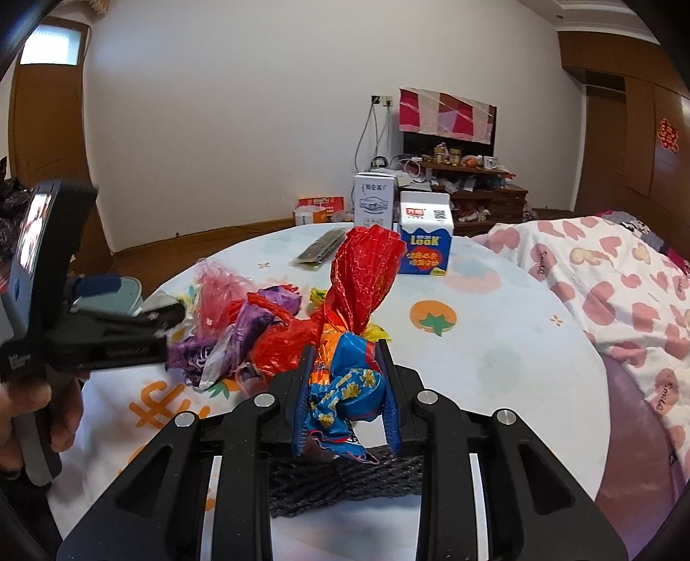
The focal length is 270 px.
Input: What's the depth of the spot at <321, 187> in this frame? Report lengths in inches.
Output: The spot at <321, 187> sits about 79.7 in away.
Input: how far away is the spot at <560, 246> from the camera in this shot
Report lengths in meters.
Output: The spot at <560, 246> sits about 0.596 m away.
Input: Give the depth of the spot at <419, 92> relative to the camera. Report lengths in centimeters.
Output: Looks like 156.3 cm.
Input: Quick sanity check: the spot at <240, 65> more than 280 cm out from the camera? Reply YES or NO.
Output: NO
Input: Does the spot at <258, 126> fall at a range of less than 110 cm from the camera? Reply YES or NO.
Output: NO
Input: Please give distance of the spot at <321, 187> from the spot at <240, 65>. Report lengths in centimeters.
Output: About 121.9 cm, straight-line.
